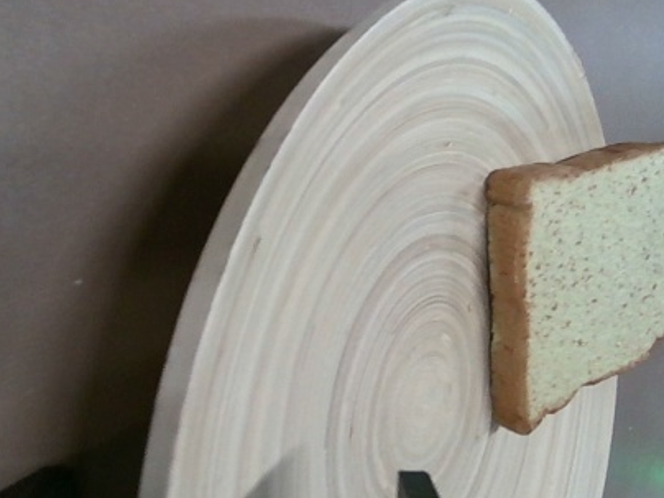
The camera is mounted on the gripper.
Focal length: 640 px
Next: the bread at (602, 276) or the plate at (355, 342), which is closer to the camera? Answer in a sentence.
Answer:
Of the bread at (602, 276) and the plate at (355, 342), the camera is closer to the plate.
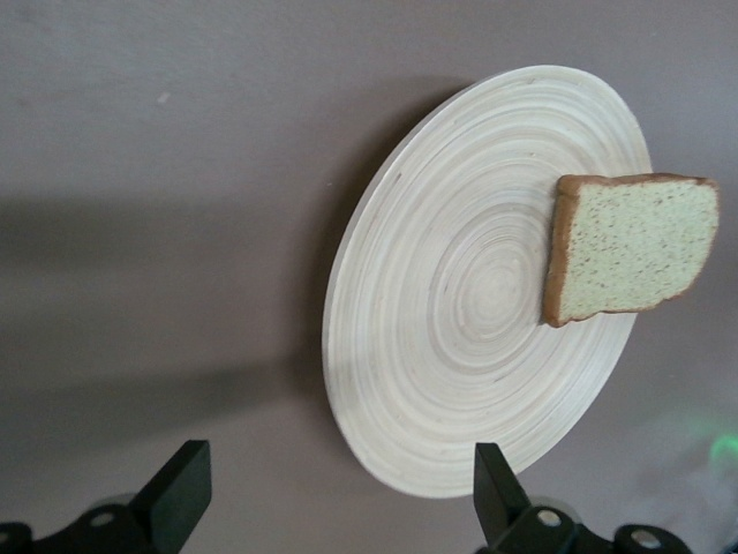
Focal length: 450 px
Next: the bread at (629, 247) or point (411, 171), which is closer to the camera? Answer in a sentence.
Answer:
Of the bread at (629, 247) and point (411, 171), the camera is closer to point (411, 171).
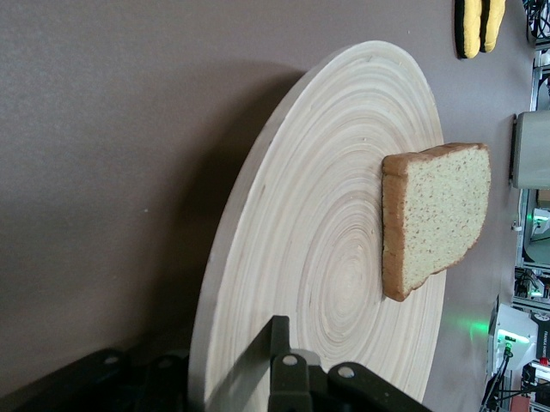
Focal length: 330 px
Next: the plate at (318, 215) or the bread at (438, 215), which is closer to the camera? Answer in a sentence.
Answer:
Of the plate at (318, 215) and the bread at (438, 215), the camera is closer to the plate.
